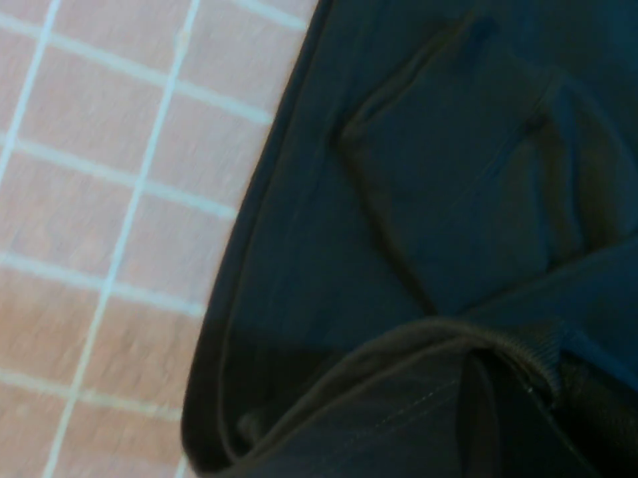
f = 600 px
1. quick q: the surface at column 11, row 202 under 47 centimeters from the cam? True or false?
true
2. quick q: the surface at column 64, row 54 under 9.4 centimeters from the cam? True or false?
false
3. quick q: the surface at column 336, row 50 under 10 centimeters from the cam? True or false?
false
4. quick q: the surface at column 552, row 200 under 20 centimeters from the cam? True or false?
false
